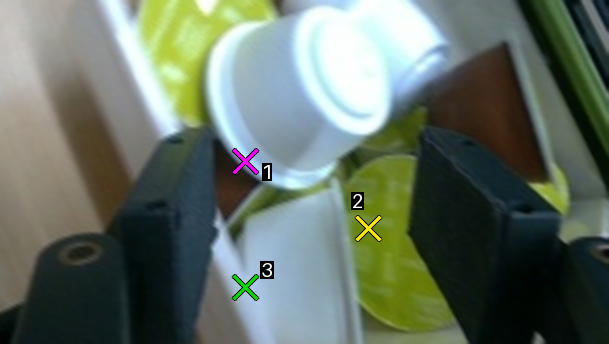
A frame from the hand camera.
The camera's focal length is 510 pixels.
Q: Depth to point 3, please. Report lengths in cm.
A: 11.9 cm.
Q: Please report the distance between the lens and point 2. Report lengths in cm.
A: 15.7 cm.
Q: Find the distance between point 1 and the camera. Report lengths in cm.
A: 13.6 cm.
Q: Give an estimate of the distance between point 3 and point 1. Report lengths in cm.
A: 3.4 cm.
